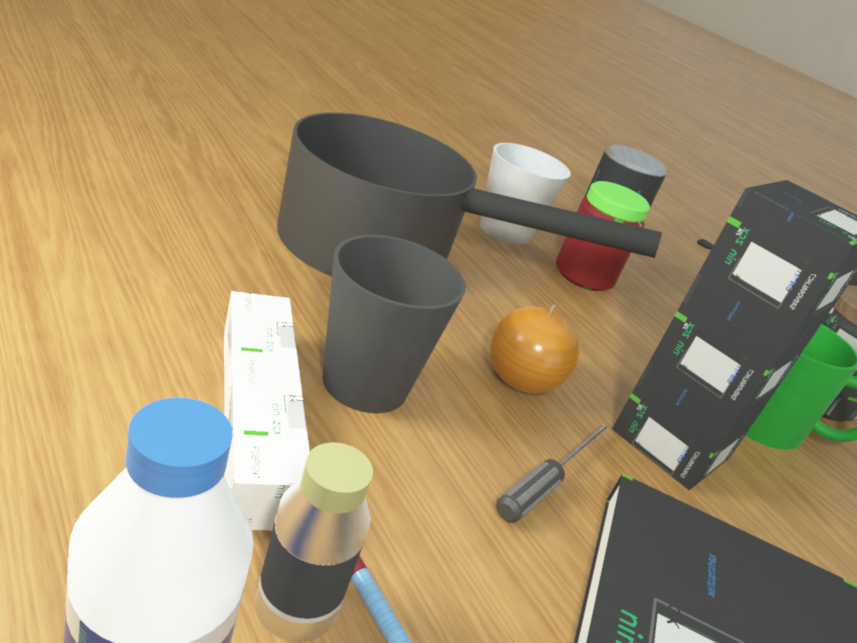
### How far is the pot at 412,166 from me, looking through this camera, in inches? Format: JSON
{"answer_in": 29.9}

### Guess how far the jar at 594,258 is from the lens. Give it in inches. Format: JSON
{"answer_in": 29.8}

### Relative to the camera, is the box at 740,328 farther off than the spot at pixel 120,574? Format: JSON
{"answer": true}

### I wonder if the spot at pixel 407,66 is further away from the camera than the spot at pixel 690,252. Format: JSON
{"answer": true}

